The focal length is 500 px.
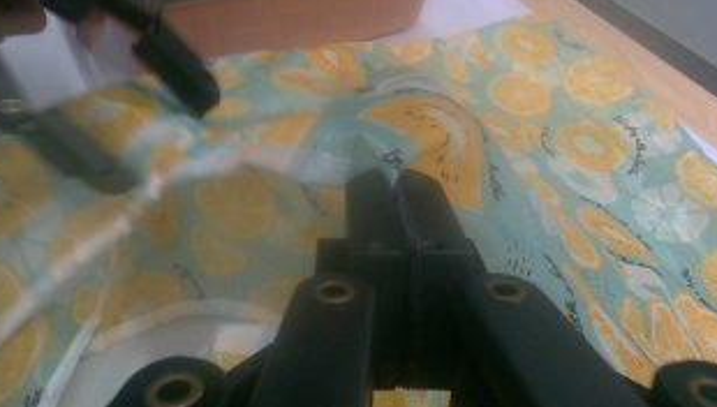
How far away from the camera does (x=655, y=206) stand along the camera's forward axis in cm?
31.9

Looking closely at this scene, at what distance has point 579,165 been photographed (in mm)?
335

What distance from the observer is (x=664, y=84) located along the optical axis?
45.7cm

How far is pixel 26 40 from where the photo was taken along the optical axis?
1.187 ft

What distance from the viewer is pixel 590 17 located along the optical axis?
51.5cm

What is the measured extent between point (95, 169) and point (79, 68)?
0.22 metres

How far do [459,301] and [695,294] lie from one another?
27.4 centimetres

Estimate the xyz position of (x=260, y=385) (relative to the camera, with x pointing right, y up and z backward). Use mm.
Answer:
(-11, -20, -56)

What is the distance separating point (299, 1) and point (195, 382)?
332 mm

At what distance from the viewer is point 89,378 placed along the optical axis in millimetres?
211

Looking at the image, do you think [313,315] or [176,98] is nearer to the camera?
[313,315]

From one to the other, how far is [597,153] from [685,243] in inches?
2.99

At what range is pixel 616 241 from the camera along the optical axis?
0.30 m

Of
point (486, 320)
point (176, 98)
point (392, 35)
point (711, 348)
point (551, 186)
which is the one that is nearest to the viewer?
point (486, 320)

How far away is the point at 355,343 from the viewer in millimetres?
63

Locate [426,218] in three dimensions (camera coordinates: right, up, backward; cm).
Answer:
(1.2, -0.3, -9.0)

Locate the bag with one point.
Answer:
[570,114]
